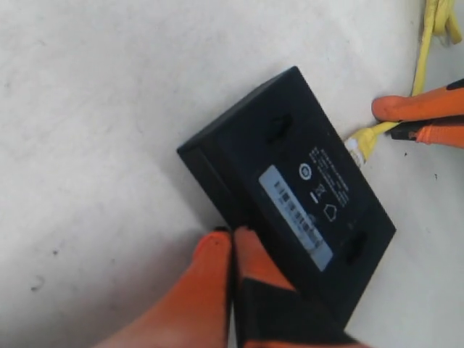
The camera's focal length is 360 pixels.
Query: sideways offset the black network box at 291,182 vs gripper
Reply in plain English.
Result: My estimate is 1.8cm to the right.
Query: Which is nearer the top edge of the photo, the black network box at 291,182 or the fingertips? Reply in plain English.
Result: The black network box at 291,182 is closer to the top edge than the fingertips.
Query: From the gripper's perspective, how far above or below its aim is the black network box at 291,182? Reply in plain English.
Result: 2.4cm up relative to the gripper axis.
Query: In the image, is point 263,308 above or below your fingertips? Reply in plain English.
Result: Point 263,308 appears below the fingertips in the image.
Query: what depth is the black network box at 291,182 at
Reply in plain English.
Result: The black network box at 291,182 sits about 11.4cm away.
